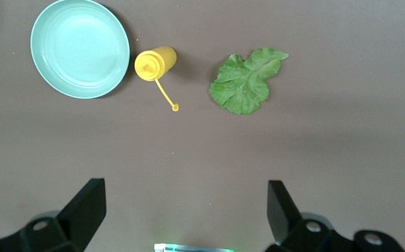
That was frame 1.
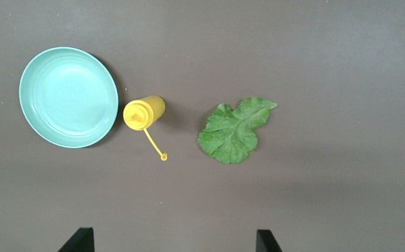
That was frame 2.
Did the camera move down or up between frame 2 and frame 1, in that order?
down
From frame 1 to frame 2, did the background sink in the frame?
yes
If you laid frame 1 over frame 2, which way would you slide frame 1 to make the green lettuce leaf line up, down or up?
down
